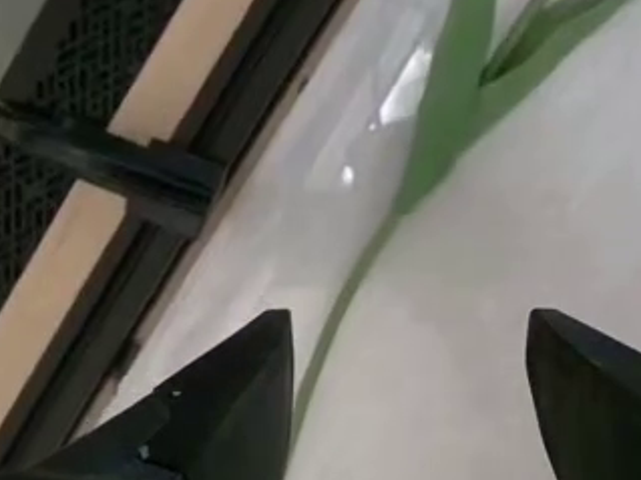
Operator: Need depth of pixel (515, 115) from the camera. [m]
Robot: About 0.208 m
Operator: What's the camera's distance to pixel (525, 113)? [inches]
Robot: About 8.2 in
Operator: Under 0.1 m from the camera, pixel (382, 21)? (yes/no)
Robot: No
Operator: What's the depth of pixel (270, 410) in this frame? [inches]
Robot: About 3.4 in
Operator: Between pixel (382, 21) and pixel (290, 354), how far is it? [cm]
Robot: About 14.2 cm
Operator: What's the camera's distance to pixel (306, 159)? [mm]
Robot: About 217 mm
